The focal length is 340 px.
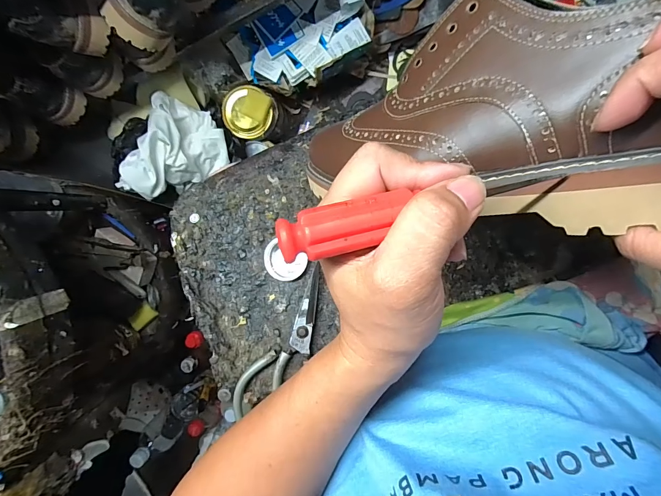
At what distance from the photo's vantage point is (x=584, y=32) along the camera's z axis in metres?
0.16

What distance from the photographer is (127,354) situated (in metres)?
0.61

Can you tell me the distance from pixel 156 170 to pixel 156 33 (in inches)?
9.87

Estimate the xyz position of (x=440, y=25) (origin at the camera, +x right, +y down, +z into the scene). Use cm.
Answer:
(6.9, -14.0, 21.6)

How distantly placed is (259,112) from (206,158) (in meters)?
0.14

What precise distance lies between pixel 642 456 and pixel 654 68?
0.573 feet

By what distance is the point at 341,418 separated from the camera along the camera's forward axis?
8.04 inches

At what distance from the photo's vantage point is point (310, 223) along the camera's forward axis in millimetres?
144

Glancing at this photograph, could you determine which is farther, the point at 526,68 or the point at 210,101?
the point at 210,101

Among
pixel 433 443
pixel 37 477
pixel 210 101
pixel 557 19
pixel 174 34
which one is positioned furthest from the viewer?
pixel 210 101

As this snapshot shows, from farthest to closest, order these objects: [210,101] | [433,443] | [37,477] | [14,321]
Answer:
1. [210,101]
2. [37,477]
3. [14,321]
4. [433,443]

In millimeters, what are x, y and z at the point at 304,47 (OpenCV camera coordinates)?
(-50, -389, 667)

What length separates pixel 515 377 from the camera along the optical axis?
23.0cm

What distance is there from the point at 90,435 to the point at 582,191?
127.0 centimetres

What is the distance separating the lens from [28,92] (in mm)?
492

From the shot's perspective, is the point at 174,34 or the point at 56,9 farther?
the point at 174,34

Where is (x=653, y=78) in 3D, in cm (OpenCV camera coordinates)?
(12.0, -6.3, 12.8)

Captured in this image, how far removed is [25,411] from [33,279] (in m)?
0.14

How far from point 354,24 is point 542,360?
67.0cm

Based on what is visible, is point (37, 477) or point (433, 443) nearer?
point (433, 443)

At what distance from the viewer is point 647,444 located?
0.17 meters

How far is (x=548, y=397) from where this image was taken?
21.4 centimetres

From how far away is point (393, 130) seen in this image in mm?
237
